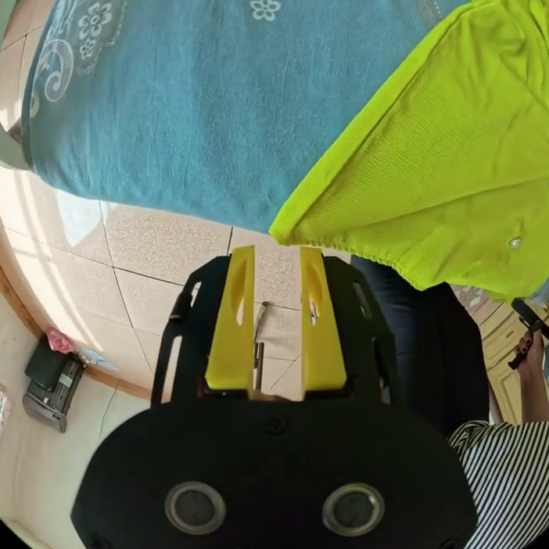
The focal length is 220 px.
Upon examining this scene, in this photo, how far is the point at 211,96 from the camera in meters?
0.14

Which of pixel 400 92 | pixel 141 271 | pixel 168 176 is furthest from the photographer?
pixel 141 271

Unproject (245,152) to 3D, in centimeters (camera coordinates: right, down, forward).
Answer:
(-2.6, -10.7, 17.5)

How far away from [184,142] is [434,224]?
28.5cm

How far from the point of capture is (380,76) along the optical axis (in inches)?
4.92

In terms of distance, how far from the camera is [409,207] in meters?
0.20

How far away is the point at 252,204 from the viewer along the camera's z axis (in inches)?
8.46

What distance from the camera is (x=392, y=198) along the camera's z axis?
0.19m

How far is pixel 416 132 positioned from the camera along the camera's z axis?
0.14 meters

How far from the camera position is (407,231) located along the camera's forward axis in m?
0.22

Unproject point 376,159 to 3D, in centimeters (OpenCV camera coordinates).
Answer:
(9.1, -10.1, 16.6)

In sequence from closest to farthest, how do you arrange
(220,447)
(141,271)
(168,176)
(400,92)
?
(220,447) < (400,92) < (168,176) < (141,271)

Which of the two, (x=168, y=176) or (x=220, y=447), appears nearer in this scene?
(x=220, y=447)

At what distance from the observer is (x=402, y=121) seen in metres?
0.14

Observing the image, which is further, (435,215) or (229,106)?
(435,215)

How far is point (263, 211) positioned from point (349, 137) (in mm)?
111

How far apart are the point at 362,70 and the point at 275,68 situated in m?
0.07

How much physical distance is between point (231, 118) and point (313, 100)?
0.234 ft

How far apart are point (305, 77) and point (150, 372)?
294.0 cm

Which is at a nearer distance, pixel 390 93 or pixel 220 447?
pixel 220 447

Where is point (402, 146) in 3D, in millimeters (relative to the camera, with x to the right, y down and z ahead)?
(115, -112, 155)

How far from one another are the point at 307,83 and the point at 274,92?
29mm

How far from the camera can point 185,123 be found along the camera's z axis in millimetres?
153
